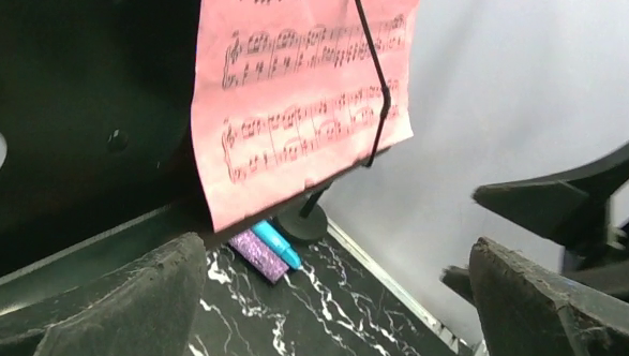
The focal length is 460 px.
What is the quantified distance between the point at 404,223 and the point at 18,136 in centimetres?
75.9

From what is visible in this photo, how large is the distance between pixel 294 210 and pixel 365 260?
0.561 feet

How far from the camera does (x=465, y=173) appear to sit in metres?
0.75

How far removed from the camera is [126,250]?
0.745 ft

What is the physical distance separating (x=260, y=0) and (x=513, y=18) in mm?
515

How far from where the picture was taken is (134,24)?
0.18 metres

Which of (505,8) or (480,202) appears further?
(505,8)

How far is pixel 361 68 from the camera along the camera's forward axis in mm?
332

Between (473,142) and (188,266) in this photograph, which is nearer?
(188,266)

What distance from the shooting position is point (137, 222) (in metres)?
0.24

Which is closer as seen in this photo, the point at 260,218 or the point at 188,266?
the point at 188,266

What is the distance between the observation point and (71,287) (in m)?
0.20

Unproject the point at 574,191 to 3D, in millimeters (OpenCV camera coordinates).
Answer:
(182, 9, 311)

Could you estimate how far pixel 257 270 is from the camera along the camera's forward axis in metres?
0.79

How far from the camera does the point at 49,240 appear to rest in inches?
8.02

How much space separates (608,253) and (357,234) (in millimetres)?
662

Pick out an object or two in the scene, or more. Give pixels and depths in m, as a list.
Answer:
- pink music sheet (310, 64): 0.286 m

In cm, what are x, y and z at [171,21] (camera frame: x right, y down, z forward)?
(-5.9, -6.4, 19.6)
